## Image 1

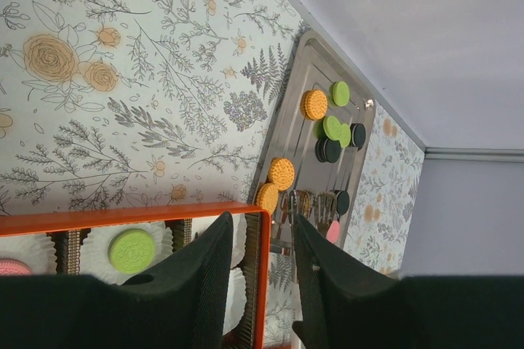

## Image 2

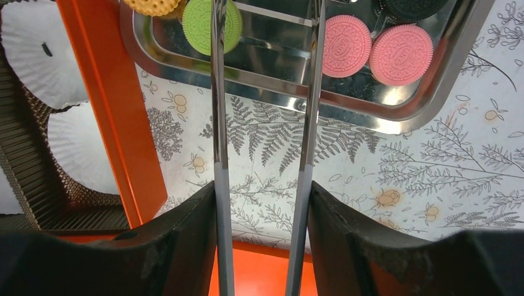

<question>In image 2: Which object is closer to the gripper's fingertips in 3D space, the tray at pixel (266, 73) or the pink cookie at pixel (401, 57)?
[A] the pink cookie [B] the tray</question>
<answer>B</answer>
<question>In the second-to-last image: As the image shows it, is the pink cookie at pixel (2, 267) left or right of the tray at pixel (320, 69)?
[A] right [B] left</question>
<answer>B</answer>
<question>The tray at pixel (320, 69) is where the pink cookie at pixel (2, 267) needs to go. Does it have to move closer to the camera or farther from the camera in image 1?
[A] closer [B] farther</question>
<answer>B</answer>
